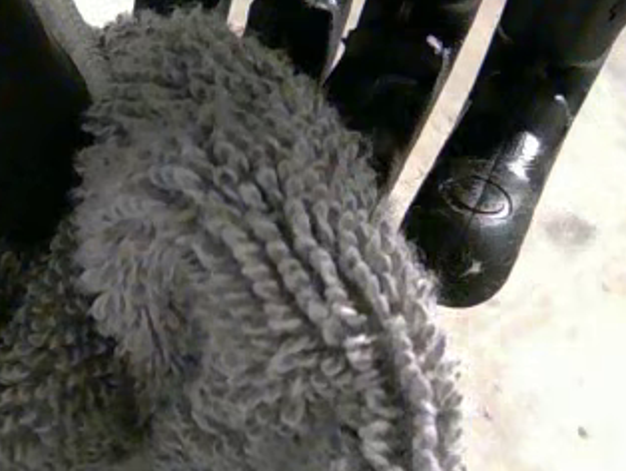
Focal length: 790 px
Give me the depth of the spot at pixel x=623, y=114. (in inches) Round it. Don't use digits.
thirty-seven inches
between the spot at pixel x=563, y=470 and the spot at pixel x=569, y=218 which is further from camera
the spot at pixel x=569, y=218
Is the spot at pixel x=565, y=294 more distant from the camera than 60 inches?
no
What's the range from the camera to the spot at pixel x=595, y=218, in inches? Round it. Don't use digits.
thirty-three inches
